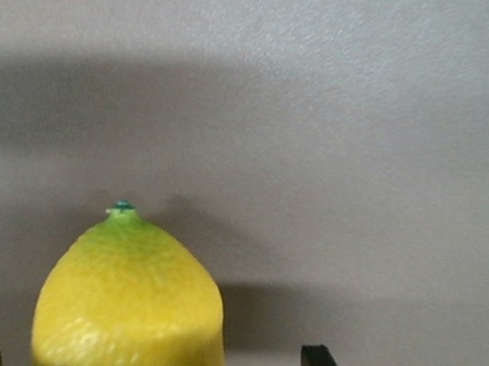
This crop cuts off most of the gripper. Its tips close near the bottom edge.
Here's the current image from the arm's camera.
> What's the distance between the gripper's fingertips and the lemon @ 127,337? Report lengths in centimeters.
4.5 centimeters
